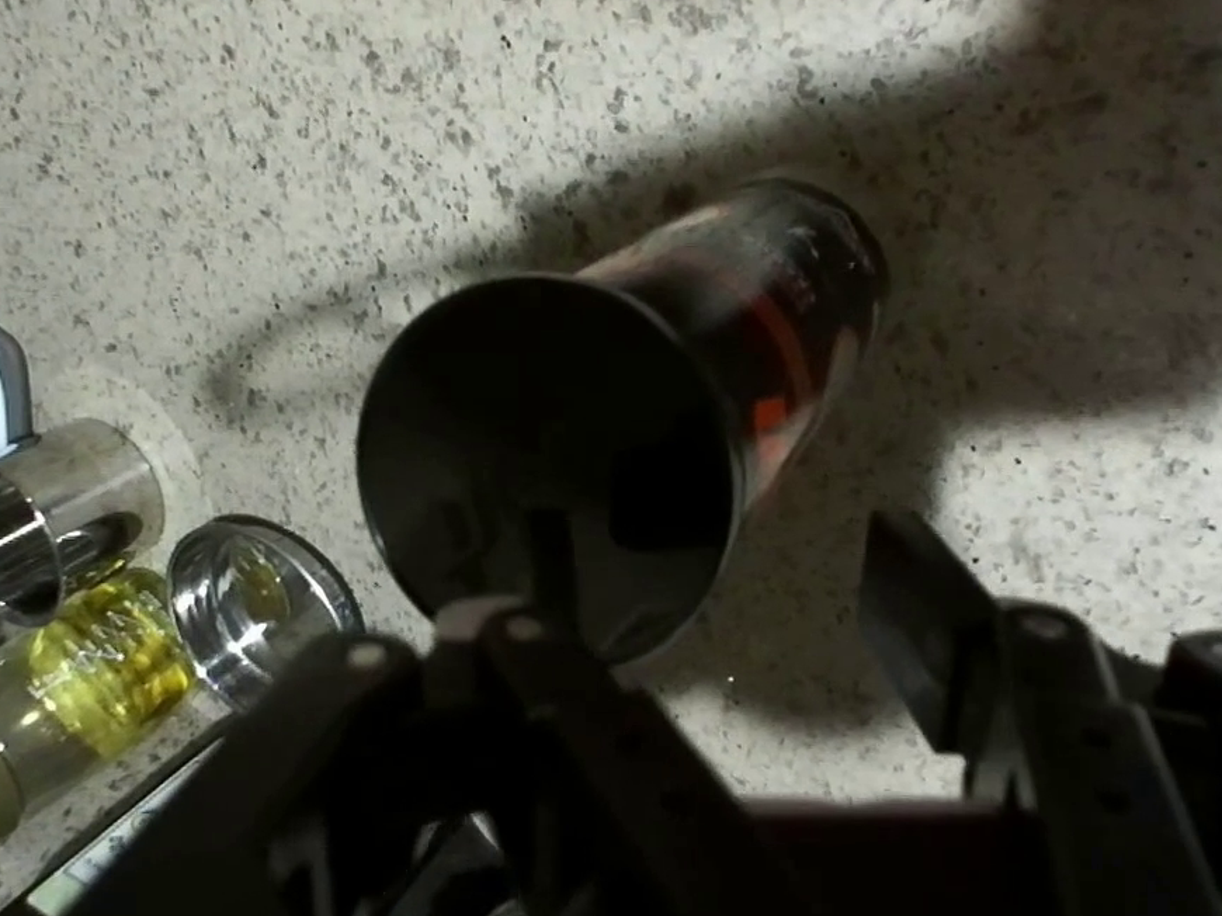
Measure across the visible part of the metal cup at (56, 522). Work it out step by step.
Real span ≈ 8.5 cm
Edge pixels: (6, 456), (98, 578)
Span in the image = sqrt((98 - 6)^2 + (578 - 456)^2) = 153 px
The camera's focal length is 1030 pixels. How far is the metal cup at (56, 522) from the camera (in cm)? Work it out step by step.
Depth = focal length * real span / span in the image = 1030 * 8.5 / 153 = 57.2 cm
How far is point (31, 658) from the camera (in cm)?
57.1
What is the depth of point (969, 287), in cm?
35.4
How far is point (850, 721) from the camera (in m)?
0.441
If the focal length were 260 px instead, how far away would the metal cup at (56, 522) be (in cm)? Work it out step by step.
Depth = focal length * real span / span in the image = 260 * 8.5 / 153 = 14.4 cm
